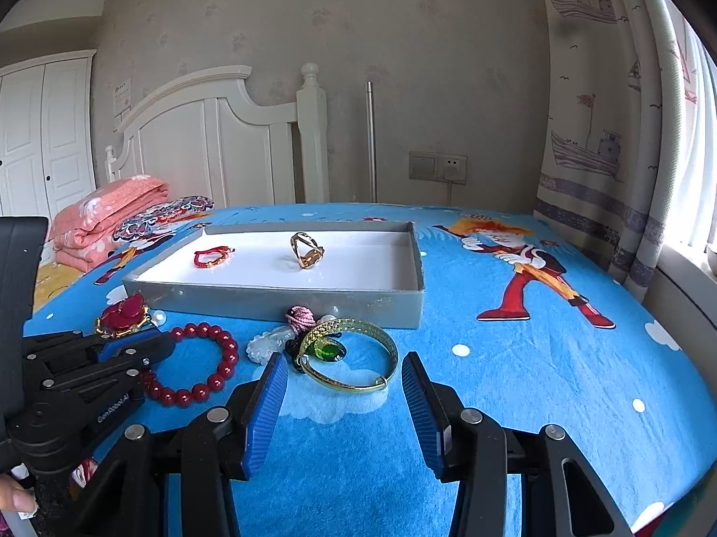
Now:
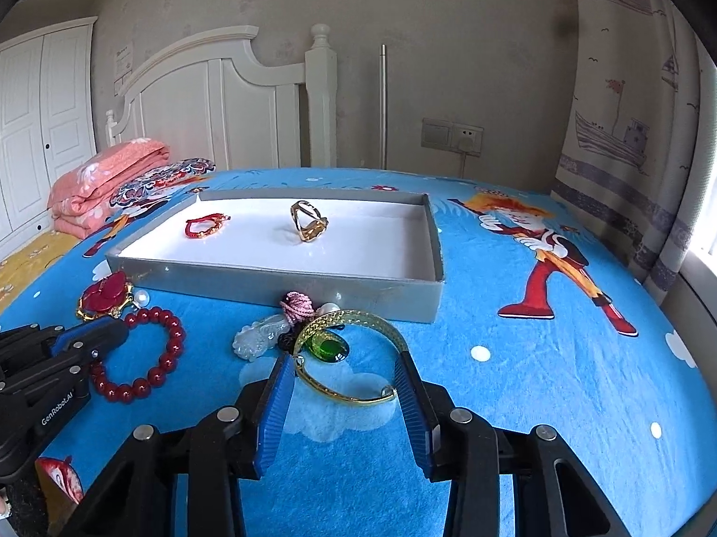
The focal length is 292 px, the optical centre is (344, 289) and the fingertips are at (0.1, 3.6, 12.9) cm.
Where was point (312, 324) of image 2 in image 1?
[313, 331]
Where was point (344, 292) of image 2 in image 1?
[340, 306]
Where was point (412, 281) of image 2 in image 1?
[397, 291]
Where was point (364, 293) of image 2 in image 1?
[357, 306]
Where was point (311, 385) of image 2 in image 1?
[316, 378]
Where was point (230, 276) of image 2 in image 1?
[240, 295]
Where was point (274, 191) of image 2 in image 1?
[273, 225]
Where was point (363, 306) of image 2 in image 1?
[357, 316]
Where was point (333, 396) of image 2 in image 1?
[334, 385]
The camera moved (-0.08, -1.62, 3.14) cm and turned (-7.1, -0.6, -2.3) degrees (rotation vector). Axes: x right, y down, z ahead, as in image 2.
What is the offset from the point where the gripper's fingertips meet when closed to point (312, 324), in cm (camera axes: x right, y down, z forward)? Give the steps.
Match in image 1: (313, 331)
Lens distortion: small
Corrected for the turn = (313, 331) rotated by (7.1, 0.6, 2.3) degrees = (315, 293)
Shift in y = 293 - 324 = -31 px
Pixels from centre = 293 - 289 = 4 px
Depth = (focal length * move down - pixels from centre * move ahead) / shift = (292 * (-1.62) - 4 * 3.14) / (-31) = (-473.04 - 12.56) / (-31) = -485.6 / (-31) = 15.7 cm
Right of the camera = (x - centre x) * depth / focal length = (312 - 344) * 15.7 / 292 = -1.7 cm
Down from the camera = (y - centre y) * depth / focal length = (324 - 289) * 15.7 / 292 = 1.9 cm
From the fingertips = (right, down, depth) - fingertips = (-1.7, 1.9, 15.7) - (0.1, 3.6, 12.9) = (-1.8, -1.7, 2.8) cm
Between the fingers? no
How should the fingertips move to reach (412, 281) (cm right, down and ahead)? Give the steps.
Match in image 1: (397, 291)
Lens distortion: small
Corrected for the turn = (397, 291) rotated by (7.1, 0.6, 2.3) degrees = (401, 257)
Shift in y = 257 - 281 = -24 px
Pixels from centre = 257 - 289 = -32 px
Depth = (focal length * move down - pixels from centre * move ahead) / shift = (292 * (-1.62) - (-32) * 3.14) / (-24) = (-473.04 - (-100.48)) / (-24) = -372.56 / (-24) = 15.5 cm
Right of the camera = (x - centre x) * depth / focal length = (412 - 344) * 15.5 / 292 = 3.6 cm
Down from the camera = (y - centre y) * depth / focal length = (281 - 289) * 15.5 / 292 = -0.4 cm
From the fingertips = (right, down, depth) - fingertips = (3.6, -0.4, 15.5) - (0.1, 3.6, 12.9) = (3.5, -4.0, 2.6) cm
Between the fingers? no
